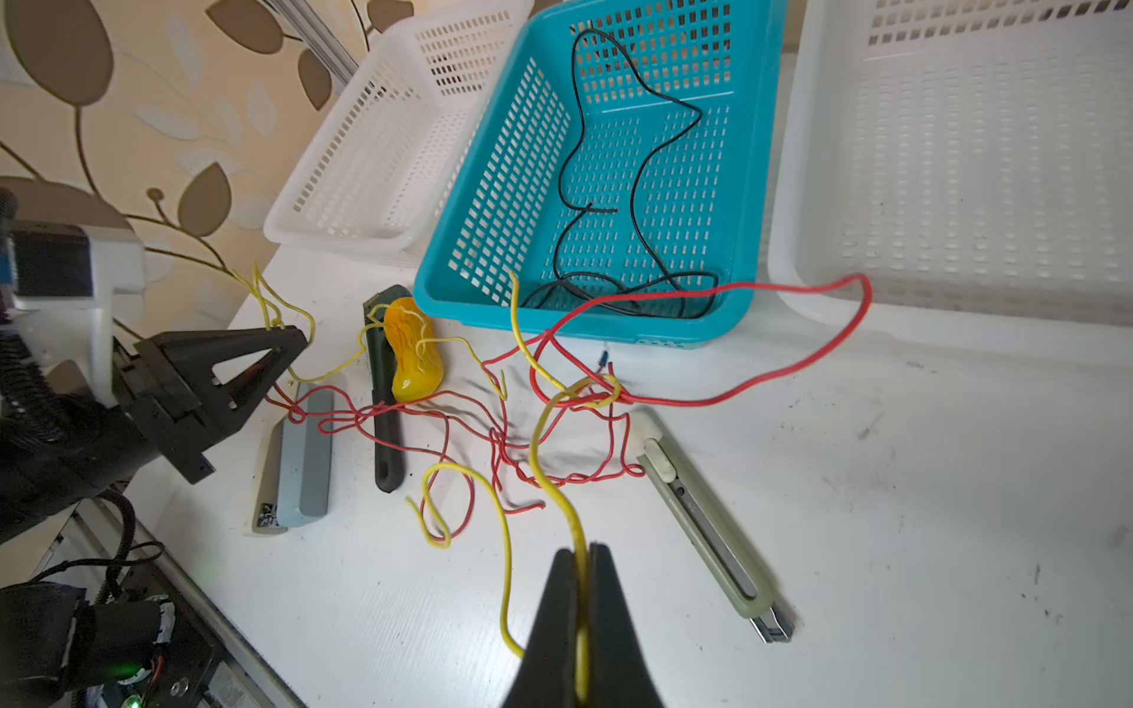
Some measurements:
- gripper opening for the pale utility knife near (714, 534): 2.9 centimeters.
